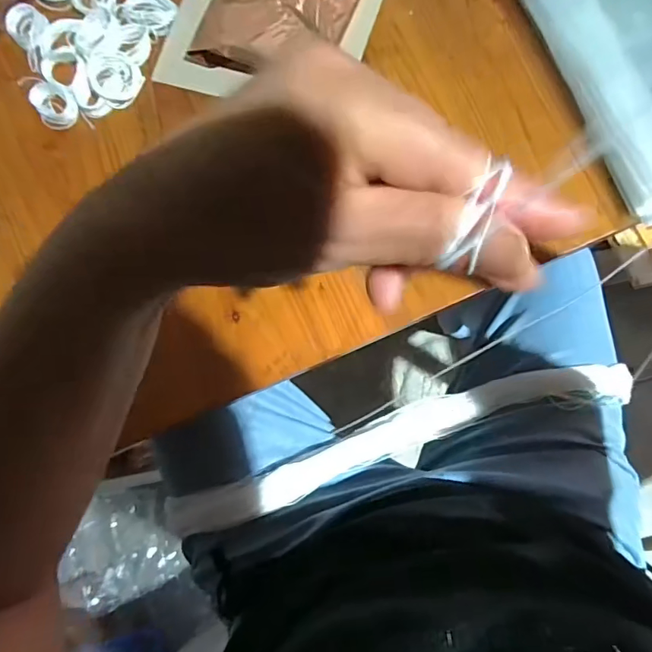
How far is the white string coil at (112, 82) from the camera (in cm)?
37.7
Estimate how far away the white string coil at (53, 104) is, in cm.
38.0
